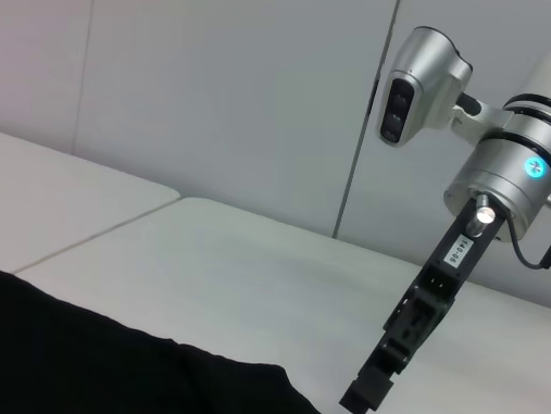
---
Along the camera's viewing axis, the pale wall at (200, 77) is 86 centimeters out.
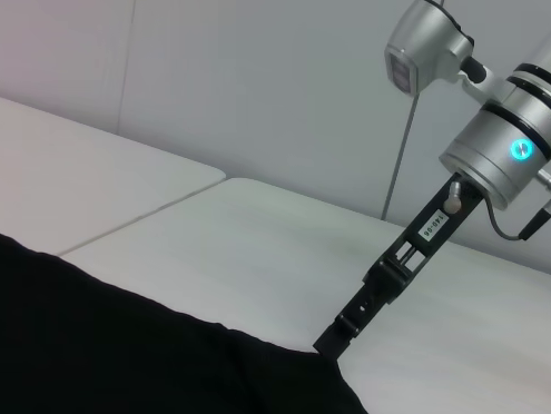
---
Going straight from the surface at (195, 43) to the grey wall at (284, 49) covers 12 centimeters.
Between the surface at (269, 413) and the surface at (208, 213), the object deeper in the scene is the surface at (208, 213).
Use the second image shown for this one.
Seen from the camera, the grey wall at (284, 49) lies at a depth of 84 centimeters.
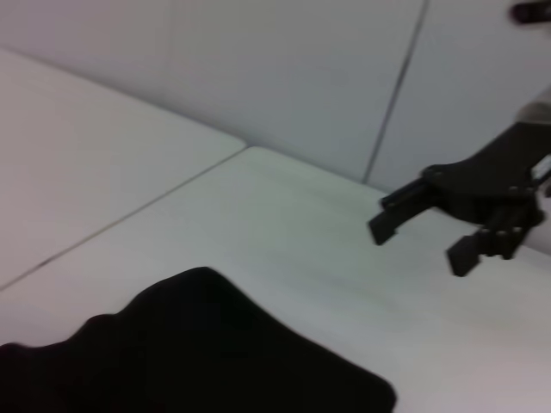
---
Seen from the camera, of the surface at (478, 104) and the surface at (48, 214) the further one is the surface at (478, 104).
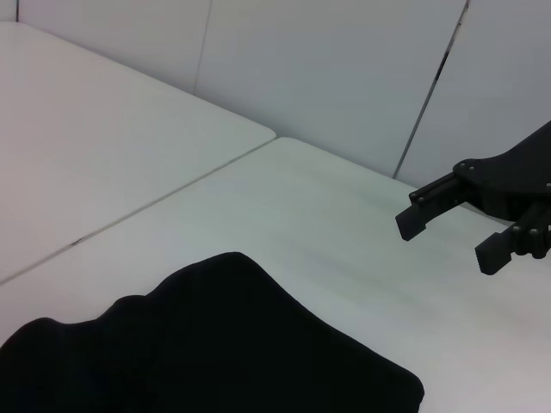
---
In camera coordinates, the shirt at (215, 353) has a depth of 40 centimeters.
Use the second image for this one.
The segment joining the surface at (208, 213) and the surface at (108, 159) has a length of 17 centimeters.
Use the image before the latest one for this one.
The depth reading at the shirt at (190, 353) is 42 centimeters.
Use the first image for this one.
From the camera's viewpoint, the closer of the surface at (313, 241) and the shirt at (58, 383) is the shirt at (58, 383).
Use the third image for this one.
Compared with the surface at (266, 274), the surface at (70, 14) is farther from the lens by 39 centimeters.
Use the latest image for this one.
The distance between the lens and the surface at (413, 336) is 50 centimeters.
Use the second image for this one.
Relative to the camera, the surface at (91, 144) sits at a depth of 87 centimeters.
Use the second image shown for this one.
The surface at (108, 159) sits 83 centimeters from the camera.
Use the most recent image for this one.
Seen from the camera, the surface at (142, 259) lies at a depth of 49 centimeters.
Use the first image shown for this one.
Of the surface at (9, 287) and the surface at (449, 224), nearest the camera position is the surface at (9, 287).
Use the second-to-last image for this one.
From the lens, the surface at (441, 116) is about 80 centimeters away.
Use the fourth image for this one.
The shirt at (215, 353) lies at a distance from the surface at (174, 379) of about 4 centimeters.
